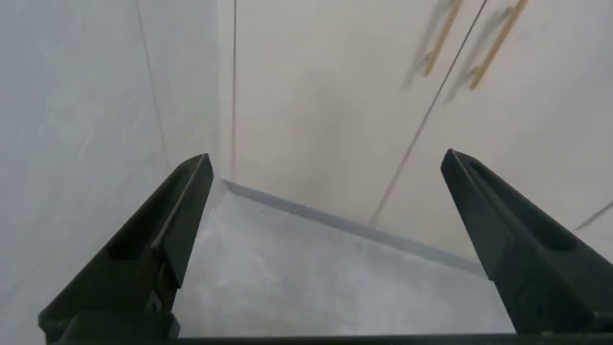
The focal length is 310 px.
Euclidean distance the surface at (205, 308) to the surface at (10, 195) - 51 centimetres.
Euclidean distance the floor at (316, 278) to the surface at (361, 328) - 16 centimetres.
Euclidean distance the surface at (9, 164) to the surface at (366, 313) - 73 centimetres.
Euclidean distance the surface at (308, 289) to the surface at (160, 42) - 63 centimetres.
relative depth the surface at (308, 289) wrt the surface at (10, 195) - 49 centimetres.
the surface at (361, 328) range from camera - 74 centimetres.
